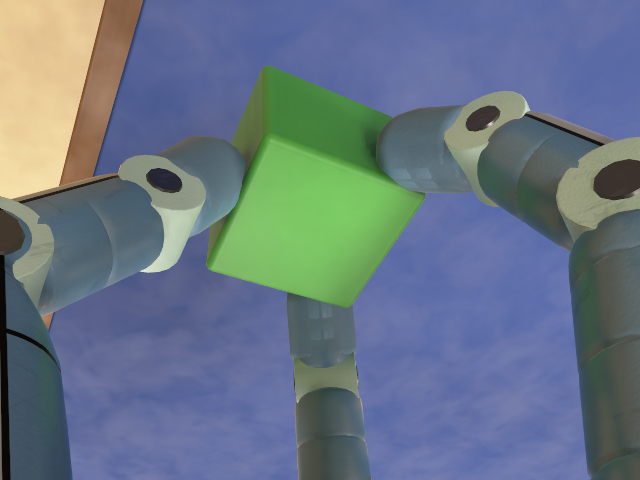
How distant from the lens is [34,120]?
1074mm

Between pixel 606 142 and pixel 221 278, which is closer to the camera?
pixel 606 142

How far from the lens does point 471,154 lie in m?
0.10

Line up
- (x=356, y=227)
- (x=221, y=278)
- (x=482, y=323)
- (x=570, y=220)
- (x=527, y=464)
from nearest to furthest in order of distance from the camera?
1. (x=570, y=220)
2. (x=356, y=227)
3. (x=221, y=278)
4. (x=482, y=323)
5. (x=527, y=464)

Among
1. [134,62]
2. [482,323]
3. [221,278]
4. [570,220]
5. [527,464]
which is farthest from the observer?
[527,464]

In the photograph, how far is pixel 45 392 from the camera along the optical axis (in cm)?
6.3

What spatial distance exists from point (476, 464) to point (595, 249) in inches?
19.48

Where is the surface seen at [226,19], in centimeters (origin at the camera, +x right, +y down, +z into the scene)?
(-4.2, -9.8, 24.6)

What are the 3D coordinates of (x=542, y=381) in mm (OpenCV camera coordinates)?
(175, 111, 433)

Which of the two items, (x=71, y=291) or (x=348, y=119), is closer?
(x=71, y=291)

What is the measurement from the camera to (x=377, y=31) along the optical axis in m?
0.25

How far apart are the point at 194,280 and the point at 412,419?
8.92 inches

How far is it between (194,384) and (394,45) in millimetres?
278

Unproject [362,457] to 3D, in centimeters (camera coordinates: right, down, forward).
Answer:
(1.0, 5.3, 13.3)

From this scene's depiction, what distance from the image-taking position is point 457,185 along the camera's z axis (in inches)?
4.40

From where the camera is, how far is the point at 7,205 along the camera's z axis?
3.11 inches

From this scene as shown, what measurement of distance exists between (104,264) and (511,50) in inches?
9.29

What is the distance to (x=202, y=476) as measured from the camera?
0.49m

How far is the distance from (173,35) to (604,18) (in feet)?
0.65

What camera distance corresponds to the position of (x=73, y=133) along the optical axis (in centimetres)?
35.1

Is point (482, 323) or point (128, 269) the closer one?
point (128, 269)

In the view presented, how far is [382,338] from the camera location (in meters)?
0.39

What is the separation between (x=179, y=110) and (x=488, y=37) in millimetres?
152
